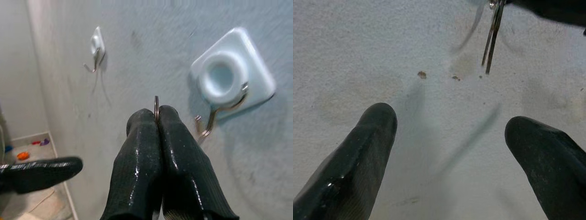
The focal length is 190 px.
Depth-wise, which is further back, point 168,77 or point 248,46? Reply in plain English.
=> Between point 168,77 and point 248,46, the object deeper in the scene is point 168,77.
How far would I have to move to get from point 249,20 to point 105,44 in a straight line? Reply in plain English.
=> distance from point 249,20 to point 105,44 is roughly 23.0 centimeters
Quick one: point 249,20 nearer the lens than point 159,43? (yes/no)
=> yes
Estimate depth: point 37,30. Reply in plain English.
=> The distance between the camera and point 37,30 comes out to 92.8 centimeters.
